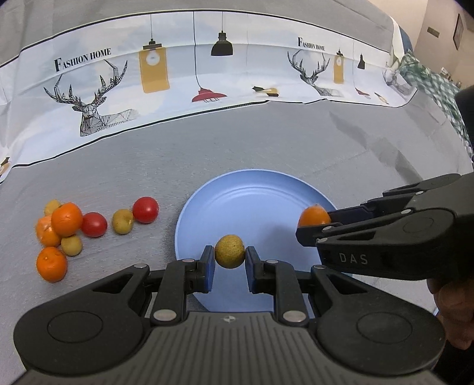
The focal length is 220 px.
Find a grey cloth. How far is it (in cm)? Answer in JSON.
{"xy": [267, 148], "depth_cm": 35.7}
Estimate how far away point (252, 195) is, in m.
0.280
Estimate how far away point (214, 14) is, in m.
0.379
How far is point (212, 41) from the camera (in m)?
0.424
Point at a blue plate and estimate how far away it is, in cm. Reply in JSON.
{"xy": [252, 204], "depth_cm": 27.2}
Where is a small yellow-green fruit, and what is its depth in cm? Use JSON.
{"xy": [230, 251], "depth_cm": 14.4}
